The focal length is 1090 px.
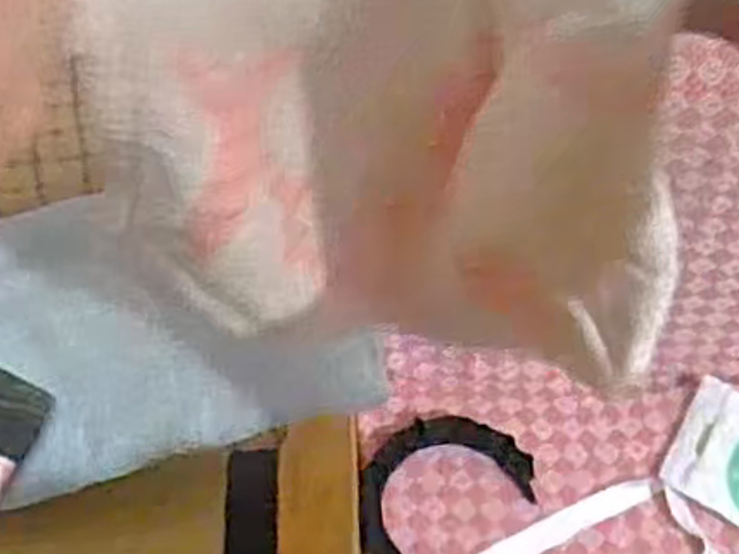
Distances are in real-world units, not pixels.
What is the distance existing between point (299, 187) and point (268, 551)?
527mm

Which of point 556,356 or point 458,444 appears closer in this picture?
point 556,356

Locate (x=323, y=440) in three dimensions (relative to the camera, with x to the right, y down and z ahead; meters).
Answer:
(-0.042, 0.149, 1.008)

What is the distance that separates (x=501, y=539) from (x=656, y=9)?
82.5 cm

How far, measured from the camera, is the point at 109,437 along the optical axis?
0.677 m

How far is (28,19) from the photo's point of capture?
0.331 m

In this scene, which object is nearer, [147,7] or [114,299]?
[147,7]

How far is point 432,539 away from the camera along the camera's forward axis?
1.092 meters

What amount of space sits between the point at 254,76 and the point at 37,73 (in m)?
0.138

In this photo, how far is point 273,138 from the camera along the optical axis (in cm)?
50.4

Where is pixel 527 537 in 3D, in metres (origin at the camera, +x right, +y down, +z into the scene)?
(0.157, 0.259, 1.109)

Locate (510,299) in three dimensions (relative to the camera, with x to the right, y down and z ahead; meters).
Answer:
(0.070, 0.011, 0.549)

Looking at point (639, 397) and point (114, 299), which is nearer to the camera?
point (114, 299)

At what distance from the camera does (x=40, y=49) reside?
0.342m

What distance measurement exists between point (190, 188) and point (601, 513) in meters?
0.769

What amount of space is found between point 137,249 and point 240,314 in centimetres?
6.5

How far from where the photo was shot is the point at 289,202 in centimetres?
53.4

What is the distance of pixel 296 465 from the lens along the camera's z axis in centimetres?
99.7

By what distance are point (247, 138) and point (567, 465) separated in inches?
30.08

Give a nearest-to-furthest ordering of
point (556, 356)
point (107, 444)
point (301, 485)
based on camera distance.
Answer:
point (556, 356) < point (107, 444) < point (301, 485)

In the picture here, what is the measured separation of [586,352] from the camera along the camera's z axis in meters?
0.567

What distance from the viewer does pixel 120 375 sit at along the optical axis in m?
0.682

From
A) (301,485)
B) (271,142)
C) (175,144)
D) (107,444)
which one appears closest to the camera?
(175,144)
